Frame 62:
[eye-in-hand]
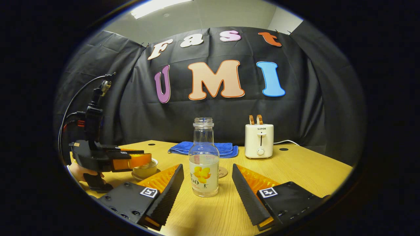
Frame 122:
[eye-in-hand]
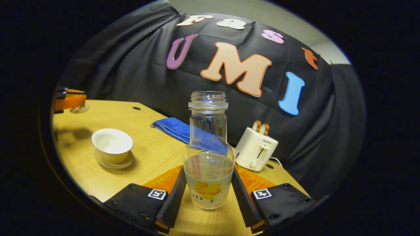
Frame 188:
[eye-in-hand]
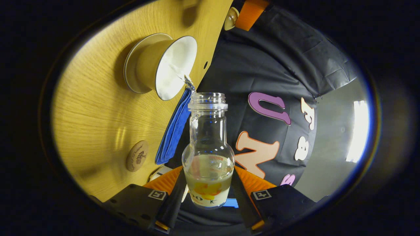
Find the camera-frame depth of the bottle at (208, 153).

0.092 meters

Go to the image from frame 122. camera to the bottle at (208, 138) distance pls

0.094 meters

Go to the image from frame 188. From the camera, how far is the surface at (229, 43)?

0.623 meters

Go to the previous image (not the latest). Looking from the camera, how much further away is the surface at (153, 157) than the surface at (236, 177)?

0.142 meters

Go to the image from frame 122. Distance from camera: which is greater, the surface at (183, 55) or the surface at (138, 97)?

the surface at (138, 97)

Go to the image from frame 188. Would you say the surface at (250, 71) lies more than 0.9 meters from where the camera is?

no

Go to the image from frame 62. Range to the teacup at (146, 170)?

0.203 meters

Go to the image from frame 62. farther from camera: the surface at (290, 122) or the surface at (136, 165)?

the surface at (290, 122)

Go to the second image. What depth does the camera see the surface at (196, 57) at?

0.523 meters

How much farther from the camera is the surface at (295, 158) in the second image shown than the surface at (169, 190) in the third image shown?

0.438 meters

